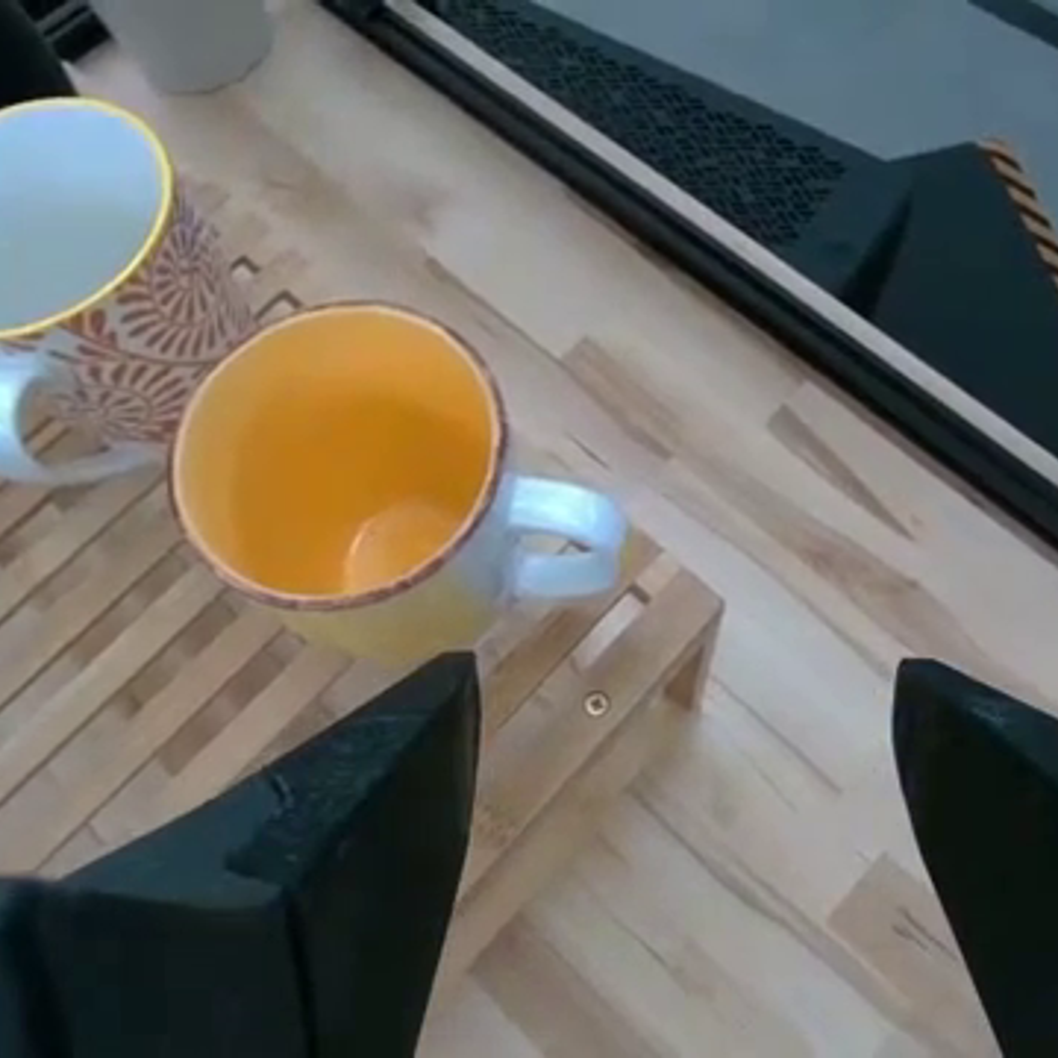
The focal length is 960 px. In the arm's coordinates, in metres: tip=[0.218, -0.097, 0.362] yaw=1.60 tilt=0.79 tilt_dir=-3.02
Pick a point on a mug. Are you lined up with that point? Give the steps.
Mug: at (51, 260)
Going straight down, the gripper lands at: (702, 900)
Gap right in the image ≈ -0.198 m
Gap up in the image ≈ 0.174 m
Image right, in the arm's axes = (cos(yaw), sin(yaw)) = (cos(1.60), sin(1.60)) = (-0.029, 1.000)
Image up, in the arm's axes = (-sin(yaw), cos(yaw)) = (-1.000, -0.029)
Move = gap right × image right + gap up × image up = -0.198 × (-0.029, 1.000) + 0.174 × (-1.000, -0.029) = (-0.168, -0.203) m
New position = tip + move = (0.218, -0.097) + (-0.168, -0.203) = (0.050, -0.300) m
Distance to move = √((-0.168)² + (-0.203)²) = 0.264 m
Lined up (within 0.02 m)? 0.264 ≥ 0.02, so no
